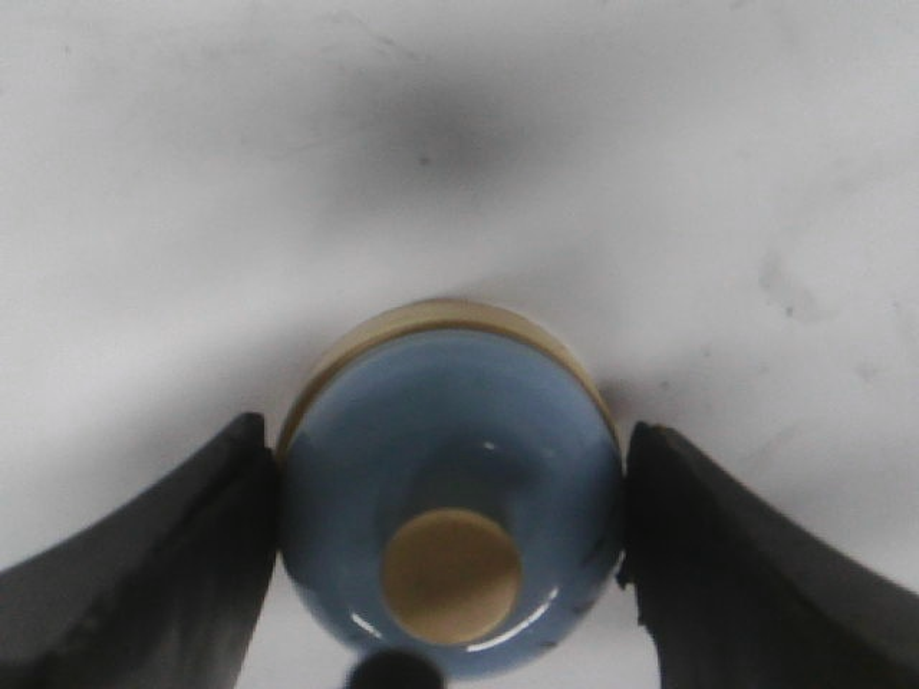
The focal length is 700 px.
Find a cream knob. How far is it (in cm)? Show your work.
Position in the image: (453, 576)
Edges: (381, 577), (520, 577)
Size in pixels = 520 − 381 = 139 px
Physical size ≈ 1.8 cm
Depth = focal length × physical size / size in pixels = 700 × 1.8 / 139 = 9.1 cm
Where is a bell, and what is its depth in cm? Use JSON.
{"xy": [453, 495], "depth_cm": 9.8}
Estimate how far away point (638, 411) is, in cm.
13.5
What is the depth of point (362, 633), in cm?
10.3
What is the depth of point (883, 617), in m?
0.067
